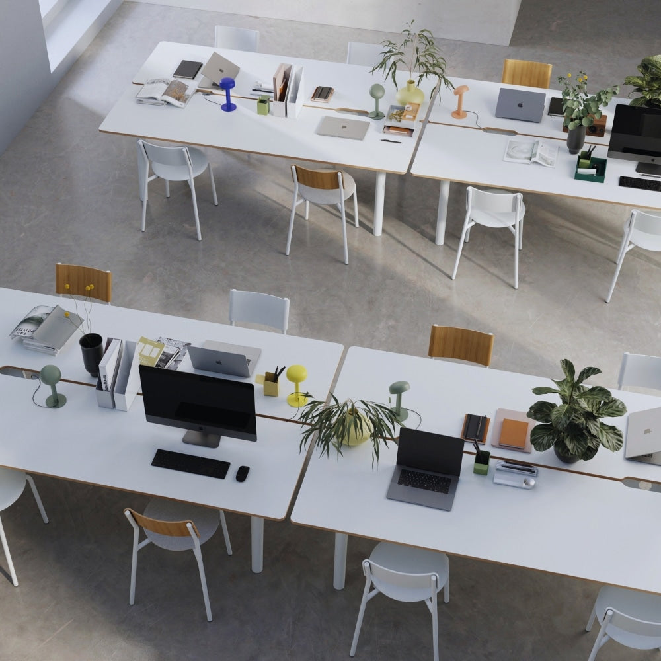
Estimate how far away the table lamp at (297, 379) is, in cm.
446.9
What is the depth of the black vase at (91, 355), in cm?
466.8
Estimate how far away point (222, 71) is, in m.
7.043
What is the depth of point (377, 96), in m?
6.539
